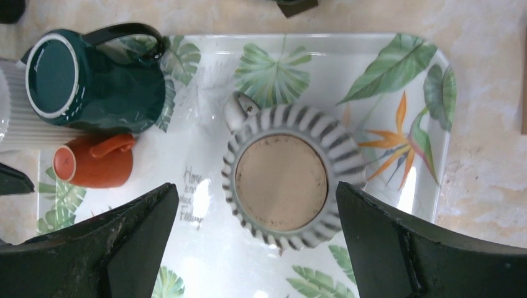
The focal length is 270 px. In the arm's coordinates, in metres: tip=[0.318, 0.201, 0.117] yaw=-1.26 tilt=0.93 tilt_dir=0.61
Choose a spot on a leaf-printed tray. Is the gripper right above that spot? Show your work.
Leaf-printed tray: pixel (376, 77)
Going straight down, the gripper lands at: (267, 184)
Offset right in the image ≈ 0.064 m
Offset up in the image ≈ 0.079 m
Image right, in the arm's axes = (cos(yaw), sin(yaw)) = (cos(-1.26), sin(-1.26)) = (0.306, -0.952)
Image up, in the arm's axes = (-sin(yaw), cos(yaw)) = (0.952, 0.306)
Move = offset right × image right + offset up × image up = 0.064 × (0.306, -0.952) + 0.079 × (0.952, 0.306) = (0.095, -0.037) m
New position = tip + move = (0.318, 0.201) + (0.095, -0.037) = (0.413, 0.164) m
Length of the move = √(0.095² + (-0.037)²) = 0.102 m
Lined up (within 0.02 m)? 0.102 ≥ 0.02, so no
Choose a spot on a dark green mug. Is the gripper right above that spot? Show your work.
Dark green mug: pixel (96, 92)
Going straight down, the gripper lands at: (267, 184)
Offset right in the image ≈ -0.149 m
Offset up in the image ≈ 0.067 m
Image right, in the arm's axes = (cos(yaw), sin(yaw)) = (cos(-1.26), sin(-1.26)) = (0.306, -0.952)
Image up, in the arm's axes = (-sin(yaw), cos(yaw)) = (0.952, 0.306)
Move = offset right × image right + offset up × image up = -0.149 × (0.306, -0.952) + 0.067 × (0.952, 0.306) = (0.018, 0.162) m
New position = tip + move = (0.318, 0.201) + (0.018, 0.162) = (0.336, 0.363) m
Length of the move = √(0.018² + 0.162²) = 0.163 m
Lined up (within 0.02 m)? 0.163 ≥ 0.02, so no
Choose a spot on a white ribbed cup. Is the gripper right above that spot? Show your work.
White ribbed cup: pixel (26, 133)
Going straight down, the gripper lands at: (267, 184)
Offset right in the image ≈ -0.242 m
Offset up in the image ≈ 0.036 m
Image right, in the arm's axes = (cos(yaw), sin(yaw)) = (cos(-1.26), sin(-1.26)) = (0.306, -0.952)
Image up, in the arm's axes = (-sin(yaw), cos(yaw)) = (0.952, 0.306)
Move = offset right × image right + offset up × image up = -0.242 × (0.306, -0.952) + 0.036 × (0.952, 0.306) = (-0.040, 0.241) m
New position = tip + move = (0.318, 0.201) + (-0.040, 0.241) = (0.278, 0.442) m
Length of the move = √((-0.040)² + 0.241²) = 0.244 m
Lined up (within 0.02 m)? 0.244 ≥ 0.02, so no
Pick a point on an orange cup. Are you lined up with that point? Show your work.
Orange cup: pixel (94, 159)
Going straight down, the gripper lands at: (267, 184)
Offset right in the image ≈ -0.199 m
Offset up in the image ≈ 0.010 m
Image right, in the arm's axes = (cos(yaw), sin(yaw)) = (cos(-1.26), sin(-1.26)) = (0.306, -0.952)
Image up, in the arm's axes = (-sin(yaw), cos(yaw)) = (0.952, 0.306)
Move = offset right × image right + offset up × image up = -0.199 × (0.306, -0.952) + 0.010 × (0.952, 0.306) = (-0.051, 0.193) m
New position = tip + move = (0.318, 0.201) + (-0.051, 0.193) = (0.267, 0.394) m
Length of the move = √((-0.051)² + 0.193²) = 0.200 m
Lined up (within 0.02 m)? 0.200 ≥ 0.02, so no
